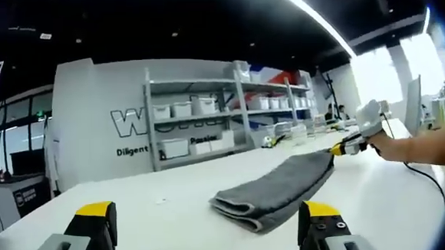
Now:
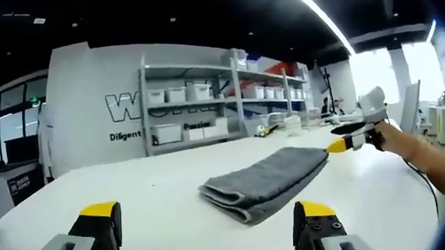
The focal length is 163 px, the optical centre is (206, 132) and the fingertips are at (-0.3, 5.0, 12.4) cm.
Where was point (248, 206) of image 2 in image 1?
[258, 215]
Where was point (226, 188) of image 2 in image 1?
[236, 199]
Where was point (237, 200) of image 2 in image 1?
[247, 211]
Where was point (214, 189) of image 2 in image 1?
[224, 201]
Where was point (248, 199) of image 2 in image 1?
[259, 209]
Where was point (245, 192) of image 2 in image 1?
[255, 202]
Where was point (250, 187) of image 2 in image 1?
[260, 197]
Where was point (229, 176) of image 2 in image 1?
[238, 188]
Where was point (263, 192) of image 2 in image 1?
[273, 201]
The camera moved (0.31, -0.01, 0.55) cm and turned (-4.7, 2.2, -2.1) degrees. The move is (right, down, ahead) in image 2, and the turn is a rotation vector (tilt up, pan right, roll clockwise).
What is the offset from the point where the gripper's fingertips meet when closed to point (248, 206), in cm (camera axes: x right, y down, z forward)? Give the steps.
Match in image 1: (258, 215)
Lens distortion: too large to triangulate
Estimated depth ≈ 21.9 cm
Right of the camera ≈ 6.2 cm
Down from the camera ≈ 10.9 cm
Offset = (right, down, depth) - fingertips = (6.2, 10.9, 21.9) - (-0.3, 5.0, 12.4) = (6.5, 5.9, 9.5) cm
Between the fingers? no
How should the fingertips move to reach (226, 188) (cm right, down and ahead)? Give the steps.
Match in image 1: (236, 199)
Lens distortion: small
Corrected for the turn = (236, 199) rotated by (4.7, -2.2, 2.1) degrees = (227, 184)
Shift in y = 184 - 188 = -4 px, too small to triangulate
Estimated depth ≈ 27.5 cm
Right of the camera ≈ 3.6 cm
Down from the camera ≈ 9.8 cm
Offset = (right, down, depth) - fingertips = (3.6, 9.8, 27.5) - (-0.3, 5.0, 12.4) = (3.9, 4.8, 15.1) cm
Between the fingers? no
